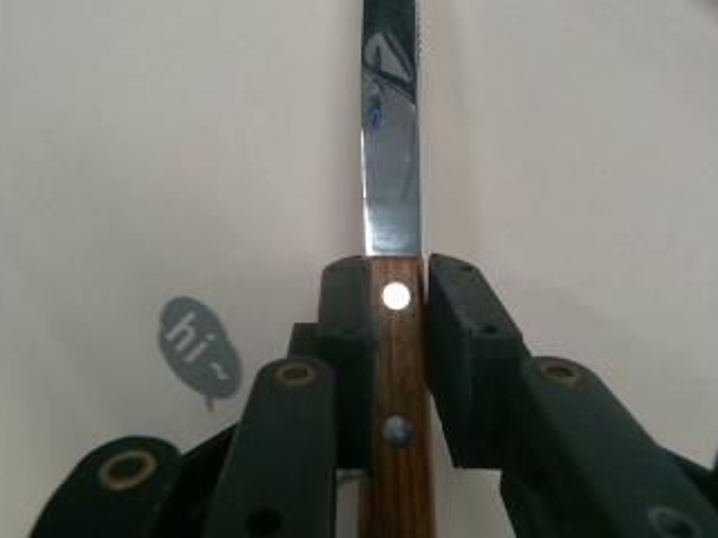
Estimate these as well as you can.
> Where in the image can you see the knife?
(391, 158)
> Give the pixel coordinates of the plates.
I can't spot any plates.
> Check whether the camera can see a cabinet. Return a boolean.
False
